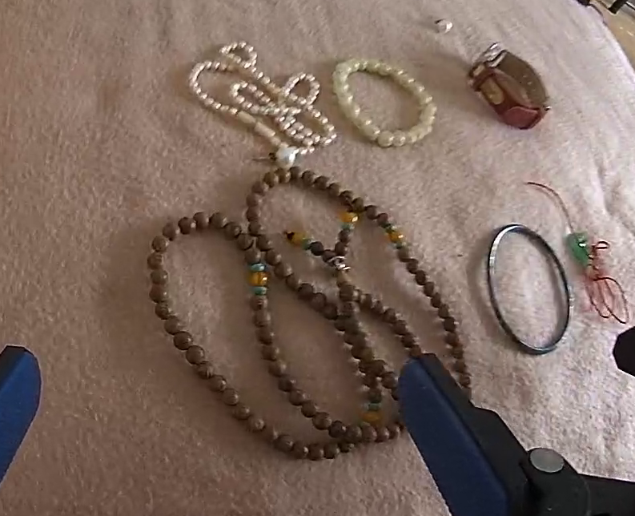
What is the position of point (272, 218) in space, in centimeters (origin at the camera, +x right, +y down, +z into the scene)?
(-1.9, -1.7, 20.5)

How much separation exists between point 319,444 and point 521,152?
21.6 centimetres

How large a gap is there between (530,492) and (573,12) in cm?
54.0

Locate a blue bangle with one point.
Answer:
(530,289)

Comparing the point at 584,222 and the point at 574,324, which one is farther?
the point at 584,222

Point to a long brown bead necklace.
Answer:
[296, 308]

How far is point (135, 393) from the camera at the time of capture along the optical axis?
6.29 inches

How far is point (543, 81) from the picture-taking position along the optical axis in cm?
34.0

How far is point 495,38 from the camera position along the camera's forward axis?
13.25 inches

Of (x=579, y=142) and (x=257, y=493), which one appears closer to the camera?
(x=257, y=493)

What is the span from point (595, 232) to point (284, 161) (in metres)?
0.22

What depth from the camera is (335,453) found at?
17.6cm

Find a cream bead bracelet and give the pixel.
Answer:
(385, 102)

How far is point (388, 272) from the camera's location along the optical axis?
0.713ft

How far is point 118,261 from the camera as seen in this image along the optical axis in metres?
0.17

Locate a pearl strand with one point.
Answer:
(263,102)

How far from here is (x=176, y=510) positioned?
0.15 metres

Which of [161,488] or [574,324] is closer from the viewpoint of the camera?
[161,488]

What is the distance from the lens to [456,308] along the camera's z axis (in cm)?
22.7

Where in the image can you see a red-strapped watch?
[508, 87]

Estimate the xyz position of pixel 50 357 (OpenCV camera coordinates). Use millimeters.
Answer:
(-91, 37, 152)

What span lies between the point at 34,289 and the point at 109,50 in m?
0.12
